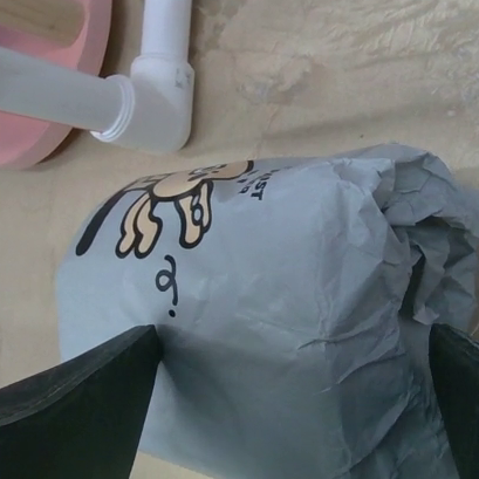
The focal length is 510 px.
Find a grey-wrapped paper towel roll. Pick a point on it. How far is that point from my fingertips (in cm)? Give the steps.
Where the fingertips would meet: at (292, 330), depth ≈ 14.6 cm
Grey-wrapped paper towel roll: at (293, 261), depth ≈ 11.9 cm
Forward = object depth - fingertip depth = 11.9 - 14.6 = -2.7 cm
Right of the fingertips ≈ 0.1 cm
Down from the fingertips ≈ -2.3 cm
Straight-line distance = √(forward² + right² + down²) = √((-2.7)² + 0.1² + (-2.3)²) = 3.5 cm
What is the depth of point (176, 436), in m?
0.143
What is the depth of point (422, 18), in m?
0.217
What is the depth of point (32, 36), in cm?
32.5
